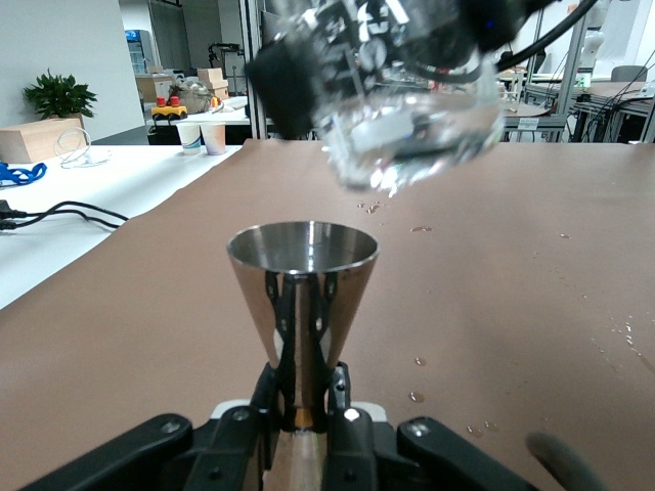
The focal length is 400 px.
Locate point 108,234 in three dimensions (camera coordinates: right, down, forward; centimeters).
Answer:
(-34.9, -2.4, 62.1)

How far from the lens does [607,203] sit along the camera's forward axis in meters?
0.694

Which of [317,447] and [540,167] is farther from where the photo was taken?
[540,167]

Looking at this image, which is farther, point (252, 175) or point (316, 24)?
point (252, 175)

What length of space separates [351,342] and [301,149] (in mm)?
864

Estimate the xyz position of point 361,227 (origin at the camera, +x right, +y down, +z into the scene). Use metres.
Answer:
(0.048, -0.034, 0.612)

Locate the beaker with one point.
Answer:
(415, 128)

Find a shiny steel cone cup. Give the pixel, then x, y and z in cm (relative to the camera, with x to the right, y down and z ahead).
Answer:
(303, 292), at (-0.7, 1.1, 10.4)

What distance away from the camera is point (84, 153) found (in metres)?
1.171

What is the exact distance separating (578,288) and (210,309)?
406 mm

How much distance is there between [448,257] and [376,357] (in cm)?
22.2

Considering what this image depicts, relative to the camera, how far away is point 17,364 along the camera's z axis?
34.4 cm

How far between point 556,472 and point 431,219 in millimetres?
435

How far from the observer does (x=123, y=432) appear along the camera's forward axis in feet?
0.916

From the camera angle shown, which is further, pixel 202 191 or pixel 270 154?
pixel 270 154

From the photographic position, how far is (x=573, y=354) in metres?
0.345

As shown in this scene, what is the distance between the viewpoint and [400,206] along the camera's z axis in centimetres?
69.8

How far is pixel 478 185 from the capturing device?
804 mm

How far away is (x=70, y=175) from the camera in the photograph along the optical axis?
0.971 metres
